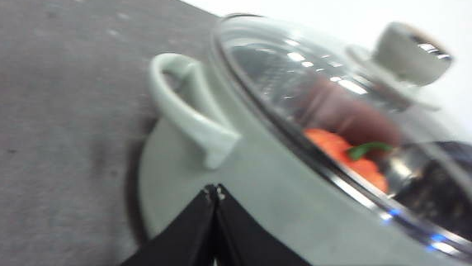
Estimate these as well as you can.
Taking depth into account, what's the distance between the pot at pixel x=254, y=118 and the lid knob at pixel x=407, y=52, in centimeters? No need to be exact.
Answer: 11 centimeters
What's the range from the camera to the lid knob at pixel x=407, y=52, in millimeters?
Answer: 223 millimeters
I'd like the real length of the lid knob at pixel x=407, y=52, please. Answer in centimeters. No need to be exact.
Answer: 4 centimeters
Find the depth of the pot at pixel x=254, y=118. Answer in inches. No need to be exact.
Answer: 7 inches
